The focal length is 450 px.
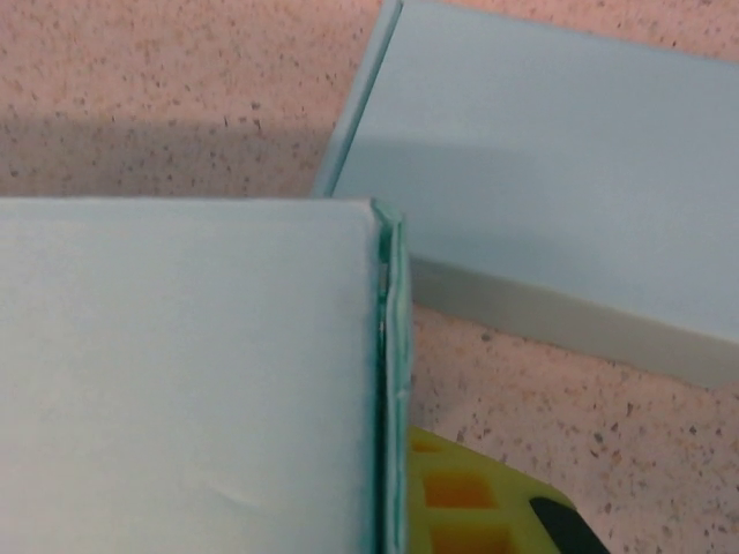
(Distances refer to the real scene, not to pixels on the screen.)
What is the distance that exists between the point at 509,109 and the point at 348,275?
0.12 metres

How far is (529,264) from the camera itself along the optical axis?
134 millimetres

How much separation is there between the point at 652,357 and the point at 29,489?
0.16 metres

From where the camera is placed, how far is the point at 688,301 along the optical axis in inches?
5.07

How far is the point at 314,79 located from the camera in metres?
0.21

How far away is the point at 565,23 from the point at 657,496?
208 mm

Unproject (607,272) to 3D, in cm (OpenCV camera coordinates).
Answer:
(7.0, -0.3, 13.2)

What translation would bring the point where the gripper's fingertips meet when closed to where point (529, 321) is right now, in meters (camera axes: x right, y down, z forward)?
(0.052, -0.021, 0.060)

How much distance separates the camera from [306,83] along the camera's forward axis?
0.21 m

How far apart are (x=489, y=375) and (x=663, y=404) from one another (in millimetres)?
62

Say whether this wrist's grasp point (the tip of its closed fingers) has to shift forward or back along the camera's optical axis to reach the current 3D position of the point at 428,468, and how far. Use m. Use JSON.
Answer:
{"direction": "back", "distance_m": 0.021}

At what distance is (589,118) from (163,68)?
0.19 meters

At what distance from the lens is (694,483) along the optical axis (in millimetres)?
151

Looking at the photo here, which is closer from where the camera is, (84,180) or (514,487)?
(514,487)

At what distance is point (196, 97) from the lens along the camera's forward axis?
20.8 cm

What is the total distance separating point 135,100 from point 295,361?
0.20 m

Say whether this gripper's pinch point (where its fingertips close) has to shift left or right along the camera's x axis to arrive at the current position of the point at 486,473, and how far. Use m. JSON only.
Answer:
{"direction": "right", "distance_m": 0.017}

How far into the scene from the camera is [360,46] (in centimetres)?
21.5

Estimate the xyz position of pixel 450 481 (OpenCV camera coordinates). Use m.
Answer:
(0.013, 0.032, 0.071)

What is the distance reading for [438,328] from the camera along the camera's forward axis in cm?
17.1

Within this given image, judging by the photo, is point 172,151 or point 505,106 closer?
point 505,106

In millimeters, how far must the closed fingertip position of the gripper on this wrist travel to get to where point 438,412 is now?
73

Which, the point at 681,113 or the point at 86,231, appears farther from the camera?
the point at 681,113

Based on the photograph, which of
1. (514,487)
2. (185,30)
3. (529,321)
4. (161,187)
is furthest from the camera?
(185,30)

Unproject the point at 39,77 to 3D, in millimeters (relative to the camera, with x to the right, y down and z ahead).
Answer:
(-159, -98, 214)

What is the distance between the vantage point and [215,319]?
2.43 inches

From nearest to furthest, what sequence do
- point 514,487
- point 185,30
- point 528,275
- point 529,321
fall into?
1. point 514,487
2. point 528,275
3. point 529,321
4. point 185,30
